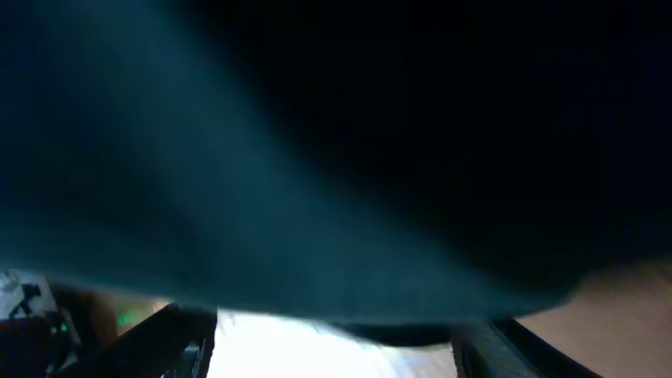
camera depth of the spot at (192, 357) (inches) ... 3.3
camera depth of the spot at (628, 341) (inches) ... 8.3
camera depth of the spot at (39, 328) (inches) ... 13.1
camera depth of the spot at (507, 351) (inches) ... 2.7
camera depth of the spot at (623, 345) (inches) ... 8.3
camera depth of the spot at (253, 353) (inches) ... 11.4
